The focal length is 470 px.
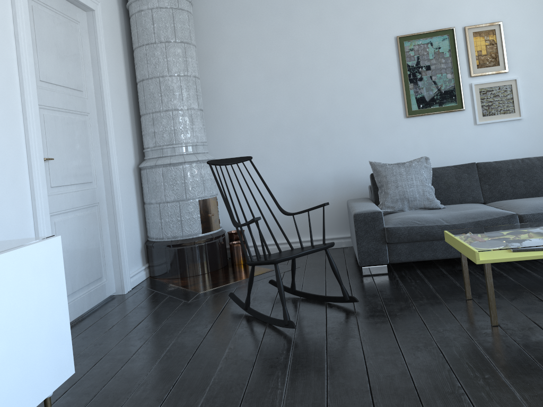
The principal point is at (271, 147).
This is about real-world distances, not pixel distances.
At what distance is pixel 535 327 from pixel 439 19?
317 centimetres

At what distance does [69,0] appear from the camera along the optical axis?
3595mm

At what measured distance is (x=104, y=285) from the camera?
3.65m

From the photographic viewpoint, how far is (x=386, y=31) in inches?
183

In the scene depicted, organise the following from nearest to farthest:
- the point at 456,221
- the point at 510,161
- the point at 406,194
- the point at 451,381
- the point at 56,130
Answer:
the point at 451,381 → the point at 56,130 → the point at 456,221 → the point at 406,194 → the point at 510,161

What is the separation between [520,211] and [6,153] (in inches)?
136

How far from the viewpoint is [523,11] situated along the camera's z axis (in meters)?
4.51

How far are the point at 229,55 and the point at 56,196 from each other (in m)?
2.34

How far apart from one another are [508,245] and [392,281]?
677 centimetres

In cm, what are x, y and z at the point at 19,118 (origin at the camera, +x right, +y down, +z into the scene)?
(-150, -17, 277)

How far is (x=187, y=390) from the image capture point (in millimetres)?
2038

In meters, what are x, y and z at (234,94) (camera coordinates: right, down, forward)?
(-0.38, -0.55, 4.82)

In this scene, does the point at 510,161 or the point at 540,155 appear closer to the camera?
the point at 510,161

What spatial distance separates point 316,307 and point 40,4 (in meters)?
2.76

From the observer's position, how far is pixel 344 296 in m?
2.89

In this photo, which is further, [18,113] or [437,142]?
[437,142]

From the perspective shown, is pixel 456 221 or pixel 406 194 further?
pixel 406 194

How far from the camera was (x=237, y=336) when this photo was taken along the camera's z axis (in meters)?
2.61

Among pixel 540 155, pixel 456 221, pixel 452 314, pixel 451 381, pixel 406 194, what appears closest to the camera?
pixel 451 381

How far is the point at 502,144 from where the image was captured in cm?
452

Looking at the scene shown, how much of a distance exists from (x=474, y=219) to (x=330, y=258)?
1245 millimetres

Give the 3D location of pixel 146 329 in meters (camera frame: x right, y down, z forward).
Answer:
(-0.78, 1.13, 2.89)

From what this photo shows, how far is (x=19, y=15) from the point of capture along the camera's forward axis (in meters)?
2.85
